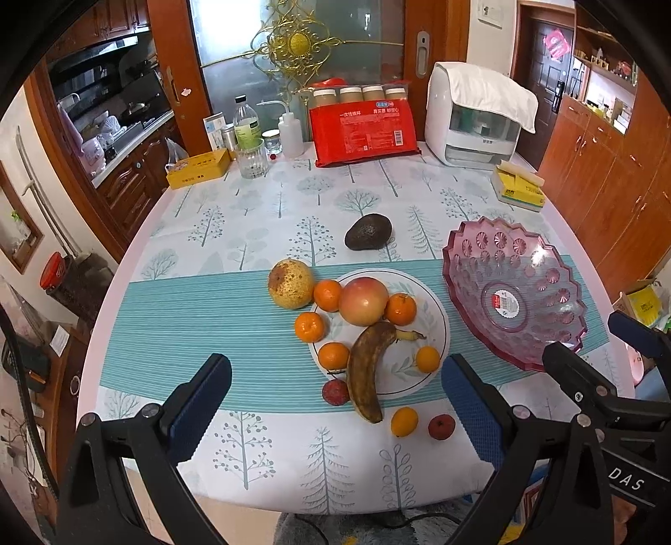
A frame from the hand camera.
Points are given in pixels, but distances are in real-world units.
<question>Can you estimate how far point (547, 254) is from point (351, 471)? A rough figure will do.</question>
<answer>Approximately 0.47 metres</answer>
<question>Estimate the camera's range to point (351, 471). A rough figure will do.</question>
<answer>Approximately 0.24 metres</answer>
<question>Out of point (547, 254) and point (395, 112), which one is the farther away?</question>
<answer>Point (395, 112)</answer>
<question>Depth of point (139, 180) minus depth of point (305, 481)? A rough figure will do.</question>
<answer>Approximately 0.96 metres</answer>
<question>what is distance of point (229, 112) to the camera
A rough figure will do.</question>
<answer>Approximately 0.63 metres</answer>
<question>Please estimate how far point (229, 112) lies from point (395, 112). A rough figure will do.</question>
<answer>Approximately 0.50 metres</answer>
<question>Please compute the straight-line distance between point (305, 481) and point (196, 208). A rough figure will do.</question>
<answer>Approximately 0.60 metres</answer>
